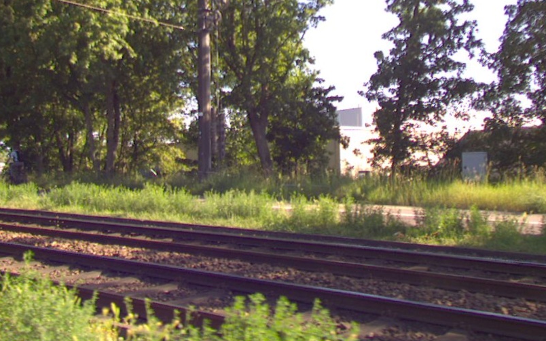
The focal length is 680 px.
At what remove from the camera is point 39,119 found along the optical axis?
92.2ft

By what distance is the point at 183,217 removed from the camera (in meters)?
13.2

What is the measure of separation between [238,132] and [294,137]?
5799 millimetres

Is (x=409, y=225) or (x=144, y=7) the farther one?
(x=144, y=7)

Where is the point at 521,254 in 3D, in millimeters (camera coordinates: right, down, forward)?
(3285, 1079, 9353)

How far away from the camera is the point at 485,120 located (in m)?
31.7

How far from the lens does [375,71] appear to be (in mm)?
28002

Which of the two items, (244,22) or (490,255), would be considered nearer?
(490,255)

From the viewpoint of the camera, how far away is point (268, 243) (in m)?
10.8

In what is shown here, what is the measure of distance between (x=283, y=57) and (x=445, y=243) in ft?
63.4

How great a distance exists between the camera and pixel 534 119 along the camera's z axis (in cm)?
3019

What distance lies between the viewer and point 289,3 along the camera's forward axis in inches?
1070

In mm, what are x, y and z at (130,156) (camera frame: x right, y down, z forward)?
(-7849, -769, 36759)

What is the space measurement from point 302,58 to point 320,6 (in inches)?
115

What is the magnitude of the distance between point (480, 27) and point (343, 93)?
6.32 metres

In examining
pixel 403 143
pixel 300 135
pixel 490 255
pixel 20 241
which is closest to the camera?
pixel 490 255

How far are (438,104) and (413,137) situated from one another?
1.83 m

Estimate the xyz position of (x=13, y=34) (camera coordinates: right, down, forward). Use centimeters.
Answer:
(-947, -479, 2385)

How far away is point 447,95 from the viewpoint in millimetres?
28255

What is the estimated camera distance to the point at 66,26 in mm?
23420

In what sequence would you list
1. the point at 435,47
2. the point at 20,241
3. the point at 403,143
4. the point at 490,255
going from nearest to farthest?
the point at 490,255, the point at 20,241, the point at 435,47, the point at 403,143

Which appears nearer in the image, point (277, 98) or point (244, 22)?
point (244, 22)

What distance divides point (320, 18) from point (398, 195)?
945 centimetres
